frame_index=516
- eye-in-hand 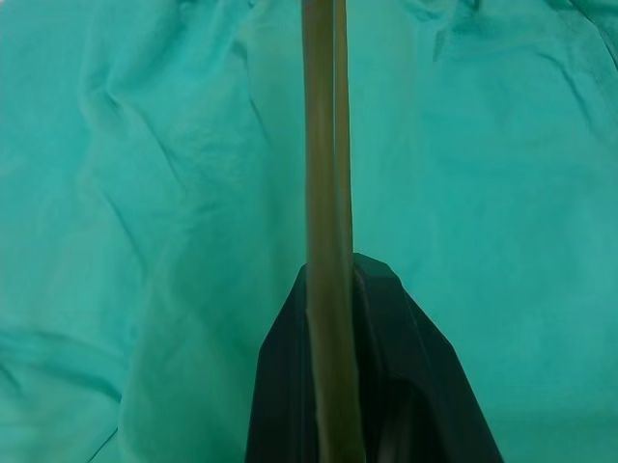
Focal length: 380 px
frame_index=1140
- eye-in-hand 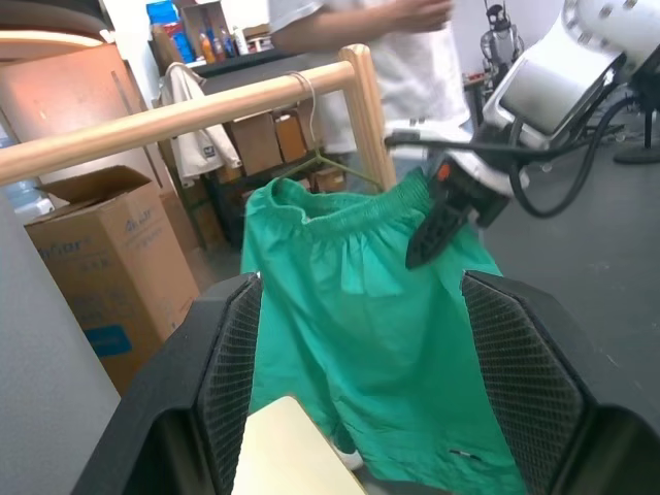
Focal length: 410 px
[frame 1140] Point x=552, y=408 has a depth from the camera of 3 inches.
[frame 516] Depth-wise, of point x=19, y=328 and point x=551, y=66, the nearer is point x=19, y=328.
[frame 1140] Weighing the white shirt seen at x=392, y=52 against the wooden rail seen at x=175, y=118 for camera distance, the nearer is the wooden rail.
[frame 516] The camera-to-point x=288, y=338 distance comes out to 3 inches.
